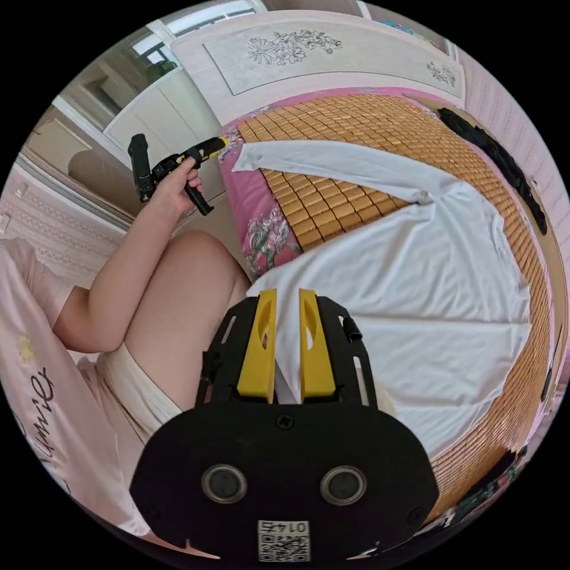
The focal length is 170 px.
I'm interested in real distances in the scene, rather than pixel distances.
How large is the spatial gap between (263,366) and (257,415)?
0.025 metres

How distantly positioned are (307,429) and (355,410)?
18 mm

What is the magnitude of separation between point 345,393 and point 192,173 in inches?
15.28

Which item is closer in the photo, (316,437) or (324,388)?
(316,437)

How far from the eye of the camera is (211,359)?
0.070 m

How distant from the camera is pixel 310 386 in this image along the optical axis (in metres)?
0.060

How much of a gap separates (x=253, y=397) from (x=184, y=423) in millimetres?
29

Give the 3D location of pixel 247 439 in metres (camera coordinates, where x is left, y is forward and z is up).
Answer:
(0.011, 0.038, -0.045)

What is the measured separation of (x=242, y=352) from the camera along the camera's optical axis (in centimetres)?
7.3

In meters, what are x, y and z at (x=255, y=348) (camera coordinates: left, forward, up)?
(0.013, 0.077, -0.028)

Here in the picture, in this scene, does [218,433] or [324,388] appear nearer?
[218,433]

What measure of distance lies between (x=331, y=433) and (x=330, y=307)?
0.070 meters

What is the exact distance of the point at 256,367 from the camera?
6.8cm

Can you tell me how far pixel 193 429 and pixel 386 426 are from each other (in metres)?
0.064

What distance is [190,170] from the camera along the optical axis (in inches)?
9.77

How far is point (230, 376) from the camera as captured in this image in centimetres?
6.3

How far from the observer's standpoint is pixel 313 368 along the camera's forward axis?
0.067 m

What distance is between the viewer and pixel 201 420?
4.2cm

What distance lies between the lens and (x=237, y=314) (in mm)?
95

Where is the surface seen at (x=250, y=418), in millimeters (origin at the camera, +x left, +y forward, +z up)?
(10, 44, -41)
